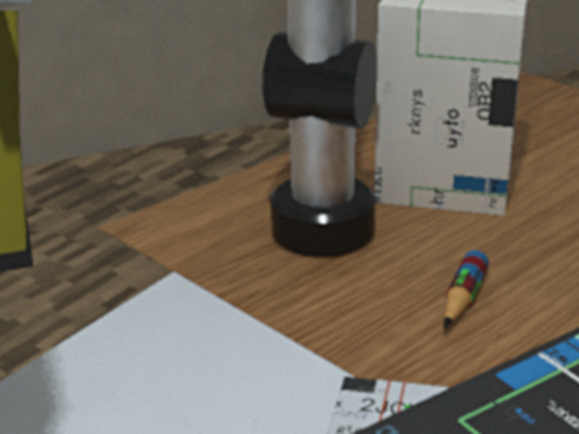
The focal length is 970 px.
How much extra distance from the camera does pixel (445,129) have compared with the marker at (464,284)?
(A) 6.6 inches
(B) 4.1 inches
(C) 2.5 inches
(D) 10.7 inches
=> (B)
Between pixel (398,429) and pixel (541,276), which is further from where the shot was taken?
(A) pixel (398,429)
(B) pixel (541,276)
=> (B)
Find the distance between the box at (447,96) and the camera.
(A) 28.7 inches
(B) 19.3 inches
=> (A)
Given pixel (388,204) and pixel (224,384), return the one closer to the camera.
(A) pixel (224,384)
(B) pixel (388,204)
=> (A)
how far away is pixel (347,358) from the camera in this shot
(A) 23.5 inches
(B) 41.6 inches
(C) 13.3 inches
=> (A)
